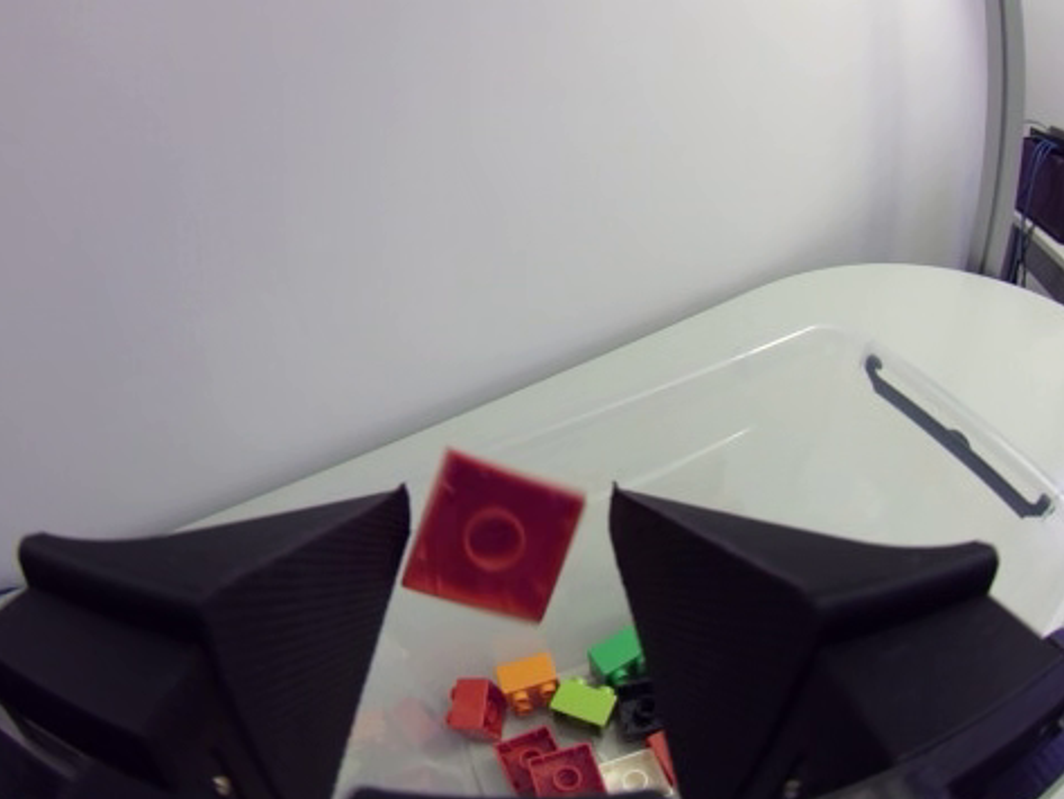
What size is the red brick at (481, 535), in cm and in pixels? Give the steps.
True size ~ 3.0 cm
Opposite edges: (424, 516), (560, 563)
Size in pixels = sqrt((560 - 424)**2 + (563 - 516)**2) = 144 px
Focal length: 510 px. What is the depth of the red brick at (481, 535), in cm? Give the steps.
Distance from the camera = focal length * true size / size in pixels = 510 * 3.0 / 144 = 10.6 cm
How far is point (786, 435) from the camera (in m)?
0.239
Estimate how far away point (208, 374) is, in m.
0.387
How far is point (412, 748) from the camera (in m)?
0.239
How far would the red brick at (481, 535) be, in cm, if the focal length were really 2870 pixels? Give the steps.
Distance from the camera = focal length * true size / size in pixels = 2870 * 3.0 / 144 = 59.8 cm
